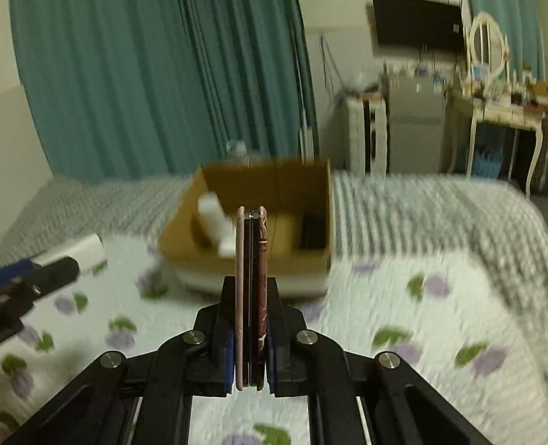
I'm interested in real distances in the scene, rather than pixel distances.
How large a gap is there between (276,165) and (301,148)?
189.4 centimetres

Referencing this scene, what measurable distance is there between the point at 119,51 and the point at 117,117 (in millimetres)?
402

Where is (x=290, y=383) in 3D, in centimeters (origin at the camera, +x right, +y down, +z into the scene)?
(0.5, 4.3, 6.3)

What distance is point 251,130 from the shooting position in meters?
2.247

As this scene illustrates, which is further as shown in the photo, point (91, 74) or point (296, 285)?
point (91, 74)

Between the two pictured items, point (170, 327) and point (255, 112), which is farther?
point (255, 112)

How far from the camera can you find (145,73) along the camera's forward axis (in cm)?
133.8

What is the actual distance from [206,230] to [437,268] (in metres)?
0.366

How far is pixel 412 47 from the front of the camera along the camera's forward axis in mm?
1464

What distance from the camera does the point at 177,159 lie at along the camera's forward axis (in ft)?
5.766

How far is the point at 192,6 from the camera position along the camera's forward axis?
1.595 meters

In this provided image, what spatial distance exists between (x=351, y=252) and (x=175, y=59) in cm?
190.8

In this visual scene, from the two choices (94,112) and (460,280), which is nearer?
(460,280)

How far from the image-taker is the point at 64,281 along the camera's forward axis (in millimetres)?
126

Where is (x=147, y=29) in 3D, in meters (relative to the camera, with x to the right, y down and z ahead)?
(-0.784, -1.241, 1.265)

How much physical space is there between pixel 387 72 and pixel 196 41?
1.501 meters

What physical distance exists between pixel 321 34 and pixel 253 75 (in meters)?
0.651

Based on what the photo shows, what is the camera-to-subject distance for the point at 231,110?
2168mm

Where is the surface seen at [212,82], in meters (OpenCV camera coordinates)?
(-0.494, -1.174, 2.014)

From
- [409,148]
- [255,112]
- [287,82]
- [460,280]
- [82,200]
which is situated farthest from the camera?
[255,112]

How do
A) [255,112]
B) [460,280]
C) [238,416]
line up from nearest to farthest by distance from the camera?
[238,416], [460,280], [255,112]

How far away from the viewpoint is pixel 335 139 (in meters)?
2.104

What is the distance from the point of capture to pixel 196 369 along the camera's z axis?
0.217 feet
